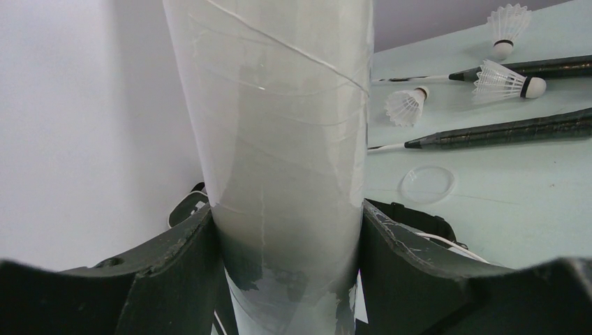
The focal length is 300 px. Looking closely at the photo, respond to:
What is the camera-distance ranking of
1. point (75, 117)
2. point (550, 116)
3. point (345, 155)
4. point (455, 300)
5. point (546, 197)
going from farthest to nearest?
point (75, 117) → point (550, 116) → point (546, 197) → point (345, 155) → point (455, 300)

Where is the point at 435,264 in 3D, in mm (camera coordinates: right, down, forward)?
(33, 23, 71)

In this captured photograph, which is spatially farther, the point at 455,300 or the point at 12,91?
the point at 12,91

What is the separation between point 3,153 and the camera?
1.641 feet

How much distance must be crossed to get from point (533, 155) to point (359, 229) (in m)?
0.333

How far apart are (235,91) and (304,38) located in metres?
0.022

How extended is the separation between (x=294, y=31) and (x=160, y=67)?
2.278 feet

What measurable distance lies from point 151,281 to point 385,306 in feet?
0.237

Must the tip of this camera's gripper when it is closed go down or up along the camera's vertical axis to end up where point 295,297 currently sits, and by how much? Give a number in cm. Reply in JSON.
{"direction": "down", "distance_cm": 3.1}

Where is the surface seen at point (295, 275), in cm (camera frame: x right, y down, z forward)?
(-0.1, 3.8, 10.7)

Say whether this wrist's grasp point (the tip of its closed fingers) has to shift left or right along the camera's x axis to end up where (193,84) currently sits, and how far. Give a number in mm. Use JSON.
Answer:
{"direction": "left", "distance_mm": 27}

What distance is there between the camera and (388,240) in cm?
9.5

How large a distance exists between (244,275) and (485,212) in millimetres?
309

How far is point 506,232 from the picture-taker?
29.9 cm

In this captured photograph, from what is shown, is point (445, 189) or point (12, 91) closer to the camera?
point (445, 189)

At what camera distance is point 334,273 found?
0.368 ft

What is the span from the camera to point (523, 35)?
500 mm

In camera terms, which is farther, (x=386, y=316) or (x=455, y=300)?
(x=386, y=316)

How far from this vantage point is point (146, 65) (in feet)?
2.114

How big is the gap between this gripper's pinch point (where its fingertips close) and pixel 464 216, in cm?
26.8

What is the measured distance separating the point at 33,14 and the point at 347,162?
684mm

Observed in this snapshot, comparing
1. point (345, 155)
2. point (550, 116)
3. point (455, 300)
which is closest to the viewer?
point (455, 300)

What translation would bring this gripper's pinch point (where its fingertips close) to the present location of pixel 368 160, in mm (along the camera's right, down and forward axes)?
(117, -30, 339)

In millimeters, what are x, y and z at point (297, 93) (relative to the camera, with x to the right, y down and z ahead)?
(0, -19, 78)

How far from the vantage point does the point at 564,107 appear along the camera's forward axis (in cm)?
36.3

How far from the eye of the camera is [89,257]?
58.7cm

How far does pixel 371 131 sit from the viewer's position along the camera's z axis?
54.1 centimetres
